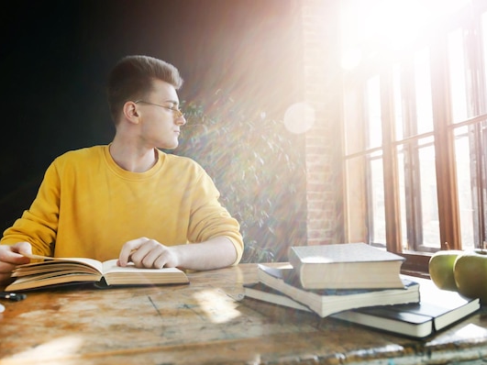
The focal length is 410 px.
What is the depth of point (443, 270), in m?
0.82
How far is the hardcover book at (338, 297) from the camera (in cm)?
58.9
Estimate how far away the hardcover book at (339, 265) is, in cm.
60.8
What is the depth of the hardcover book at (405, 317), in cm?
55.6
